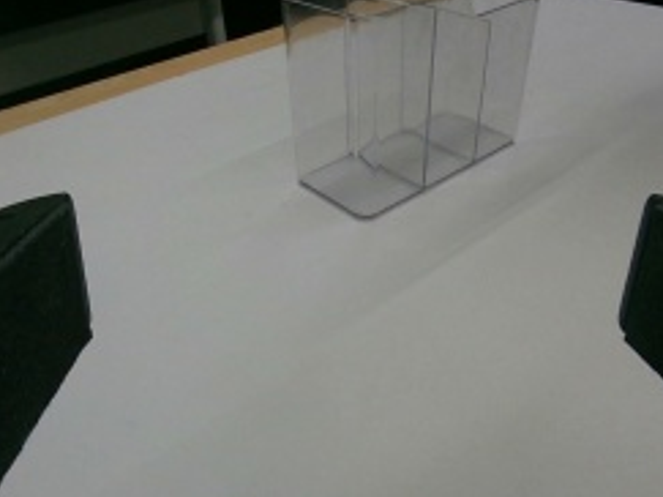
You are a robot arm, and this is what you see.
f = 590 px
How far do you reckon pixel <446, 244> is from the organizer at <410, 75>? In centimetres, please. 8.2 centimeters
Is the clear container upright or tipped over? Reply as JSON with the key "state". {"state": "upright"}
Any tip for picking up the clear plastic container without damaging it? Grip gently, thin walls may flex
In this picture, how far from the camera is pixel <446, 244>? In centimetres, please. 28.8 centimeters
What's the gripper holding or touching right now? The gripper isn't holding anything; its jaws are open and apart.
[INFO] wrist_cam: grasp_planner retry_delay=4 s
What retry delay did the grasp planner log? 4 s
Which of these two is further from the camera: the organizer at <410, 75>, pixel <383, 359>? The organizer at <410, 75>
